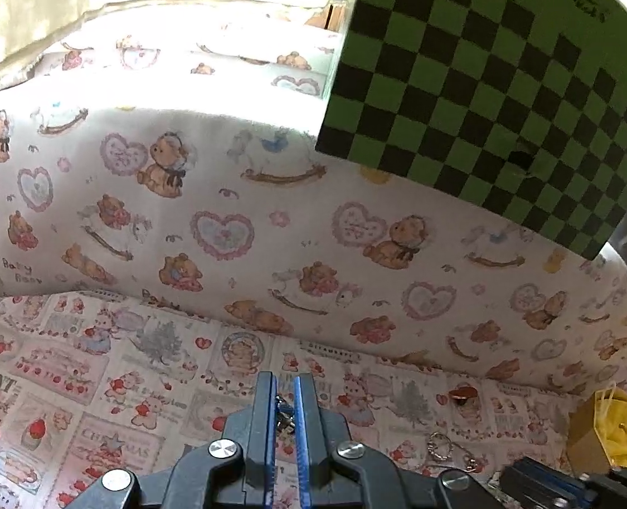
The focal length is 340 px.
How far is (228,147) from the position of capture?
15.8cm

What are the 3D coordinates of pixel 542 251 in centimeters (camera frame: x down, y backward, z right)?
(-0.6, -17.8, 14.1)

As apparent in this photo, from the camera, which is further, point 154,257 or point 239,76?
point 239,76

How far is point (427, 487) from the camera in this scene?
6.3cm

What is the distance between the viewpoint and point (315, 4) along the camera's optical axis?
0.133 m

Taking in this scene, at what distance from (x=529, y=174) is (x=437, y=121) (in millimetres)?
52

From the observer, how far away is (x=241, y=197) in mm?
172

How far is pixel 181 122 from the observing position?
151 mm

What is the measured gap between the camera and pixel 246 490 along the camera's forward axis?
6.2cm

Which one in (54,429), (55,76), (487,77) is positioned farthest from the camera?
(55,76)

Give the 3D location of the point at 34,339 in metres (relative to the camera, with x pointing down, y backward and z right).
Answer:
(0.054, -0.173, -0.192)

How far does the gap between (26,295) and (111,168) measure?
0.498 feet

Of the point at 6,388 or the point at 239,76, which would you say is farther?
the point at 239,76

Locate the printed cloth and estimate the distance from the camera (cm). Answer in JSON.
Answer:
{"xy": [58, 396], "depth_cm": 14.6}

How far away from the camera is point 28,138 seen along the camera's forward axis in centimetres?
14.6

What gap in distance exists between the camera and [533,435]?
21.3 cm

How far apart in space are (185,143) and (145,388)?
13.7cm

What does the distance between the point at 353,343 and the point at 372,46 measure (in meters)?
0.187
